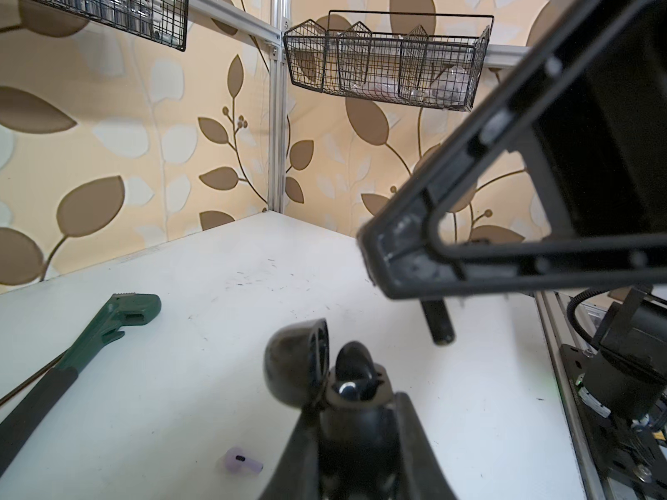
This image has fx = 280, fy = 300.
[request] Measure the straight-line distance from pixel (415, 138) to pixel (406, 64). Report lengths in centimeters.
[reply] 14.5 centimetres
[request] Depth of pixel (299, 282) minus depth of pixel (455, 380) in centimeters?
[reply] 16.6 centimetres
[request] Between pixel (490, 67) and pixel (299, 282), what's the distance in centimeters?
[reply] 53.9 centimetres
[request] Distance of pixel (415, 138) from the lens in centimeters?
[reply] 64.0 centimetres
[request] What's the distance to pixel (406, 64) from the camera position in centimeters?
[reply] 56.1 centimetres
